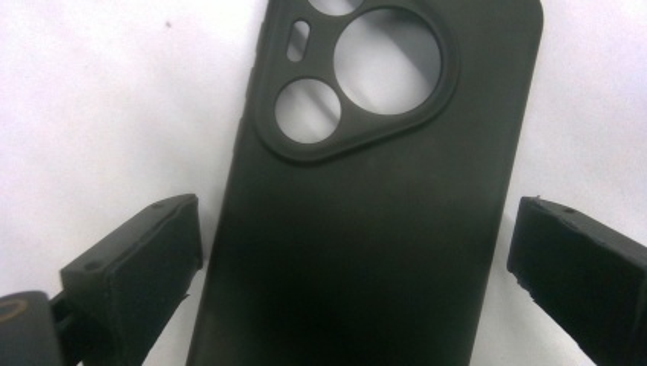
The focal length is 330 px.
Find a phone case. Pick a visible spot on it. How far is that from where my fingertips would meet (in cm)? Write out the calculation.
Where the fingertips would meet: at (349, 202), depth ≈ 11.2 cm
Phone case: at (365, 214), depth ≈ 9.1 cm
Forward = object depth − fingertip depth = 9.1 − 11.2 = -2.1 cm
Right of the fingertips ≈ 0.3 cm
Down from the fingertips ≈ 0.2 cm
Distance = √(forward² + right² + down²) = √((-2.1)² + 0.3² + 0.2²) = 2.1 cm
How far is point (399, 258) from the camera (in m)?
0.09
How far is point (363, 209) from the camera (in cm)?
9.1
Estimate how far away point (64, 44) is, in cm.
10.0
